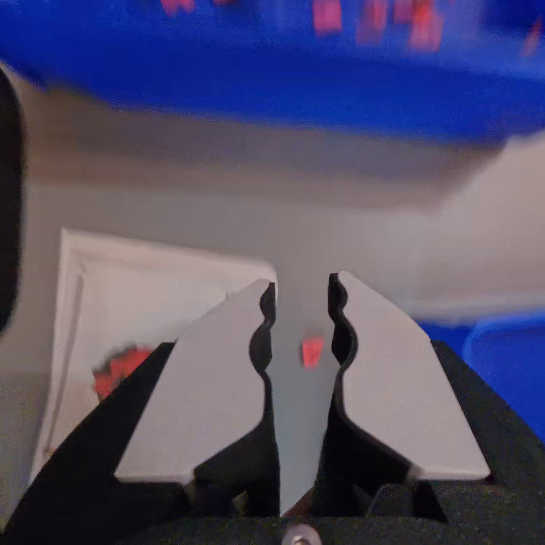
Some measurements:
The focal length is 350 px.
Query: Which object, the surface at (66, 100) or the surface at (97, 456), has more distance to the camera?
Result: the surface at (66, 100)
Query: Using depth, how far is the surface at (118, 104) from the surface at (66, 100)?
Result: 3.3 centimeters
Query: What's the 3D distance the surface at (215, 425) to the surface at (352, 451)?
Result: 2.8 centimeters
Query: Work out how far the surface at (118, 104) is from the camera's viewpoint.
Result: 22.6 centimeters
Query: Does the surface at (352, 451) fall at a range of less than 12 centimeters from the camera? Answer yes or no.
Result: yes
